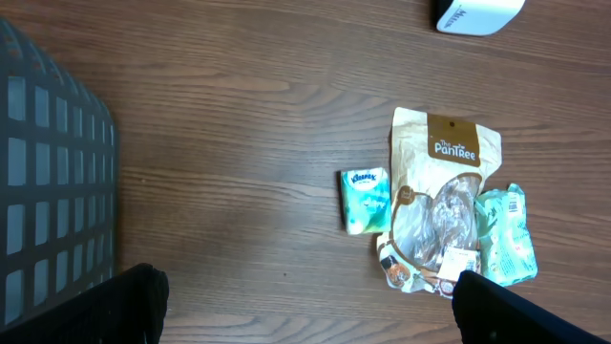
(1) To set a cup down as far from the brown Pantree pouch as possible, which side of the image should it go on, left or right?
Solution: Left.
(2) Which is nearer to bumping into the top border of the picture: the teal packet seen at <504, 248> or the brown Pantree pouch?
Solution: The brown Pantree pouch.
(3) The brown Pantree pouch should sit in the middle of the final image. Trimming is not allowed, only adding canvas: which side, right or left?
Solution: Right.
